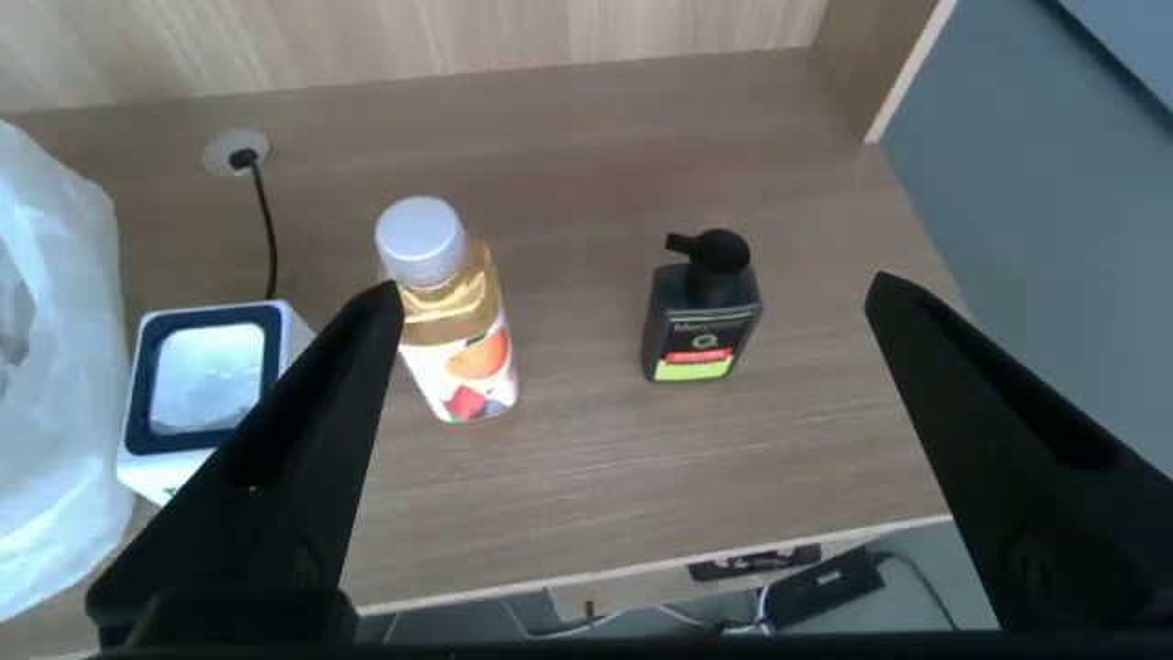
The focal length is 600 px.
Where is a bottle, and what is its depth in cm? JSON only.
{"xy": [682, 312], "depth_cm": 35.9}
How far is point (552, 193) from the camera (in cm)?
51.5
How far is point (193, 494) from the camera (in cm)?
7.2
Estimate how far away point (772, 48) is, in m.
0.622
